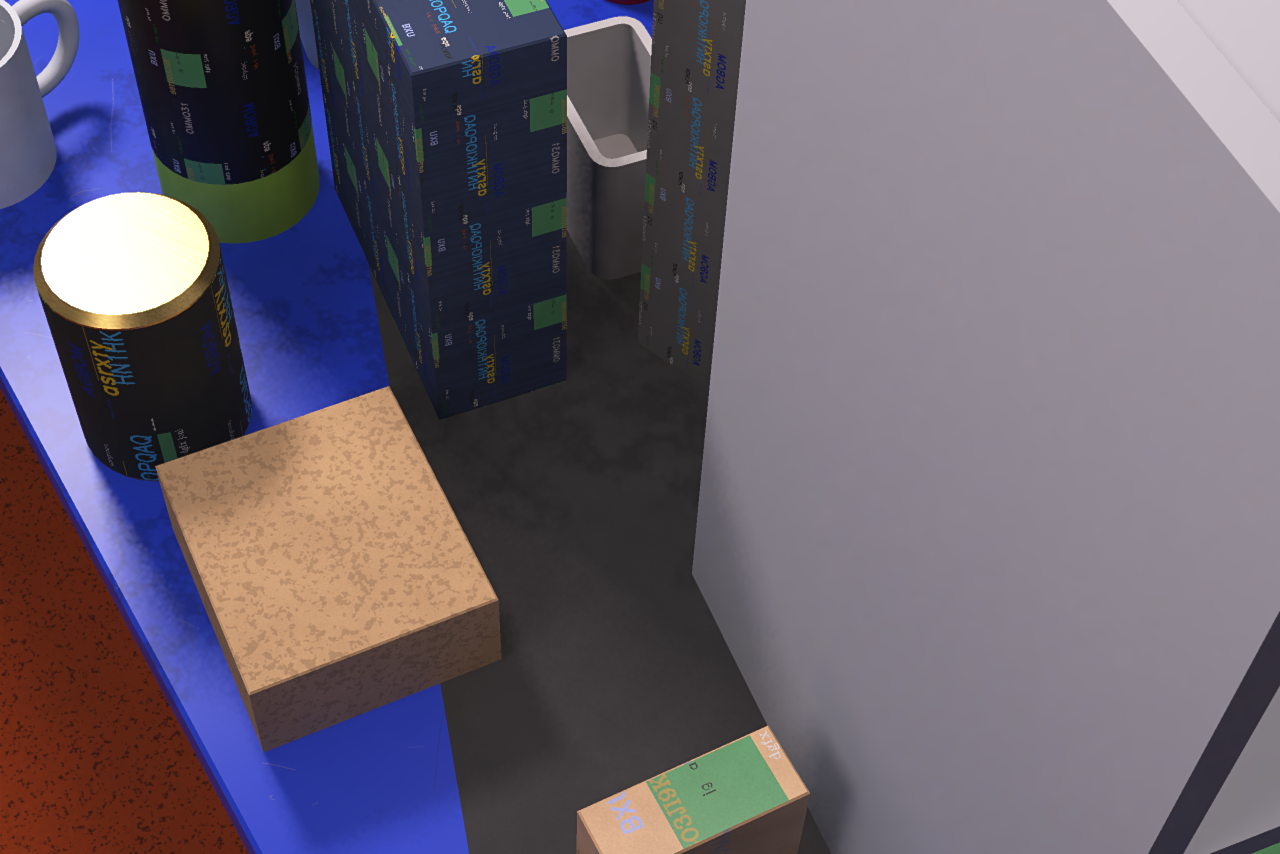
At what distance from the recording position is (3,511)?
1.71m

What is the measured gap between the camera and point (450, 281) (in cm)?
81.3

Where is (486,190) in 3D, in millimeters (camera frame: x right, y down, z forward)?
(-61, -94, 780)

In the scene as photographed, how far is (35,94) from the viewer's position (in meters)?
0.94

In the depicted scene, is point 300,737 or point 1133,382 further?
point 300,737

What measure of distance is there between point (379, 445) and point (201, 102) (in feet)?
0.60

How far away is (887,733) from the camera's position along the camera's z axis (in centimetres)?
65.8

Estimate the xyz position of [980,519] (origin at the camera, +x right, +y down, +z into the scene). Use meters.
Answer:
(0.092, 0.025, 0.535)

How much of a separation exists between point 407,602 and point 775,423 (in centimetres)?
18.0

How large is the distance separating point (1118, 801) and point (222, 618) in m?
0.38

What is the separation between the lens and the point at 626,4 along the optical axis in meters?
1.05

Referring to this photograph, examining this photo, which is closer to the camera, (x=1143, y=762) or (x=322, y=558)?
(x=1143, y=762)

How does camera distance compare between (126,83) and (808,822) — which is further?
(126,83)

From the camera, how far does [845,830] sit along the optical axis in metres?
0.73

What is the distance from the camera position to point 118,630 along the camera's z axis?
1.64 metres

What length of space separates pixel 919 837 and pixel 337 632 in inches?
9.46

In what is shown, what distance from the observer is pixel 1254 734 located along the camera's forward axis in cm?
54.1
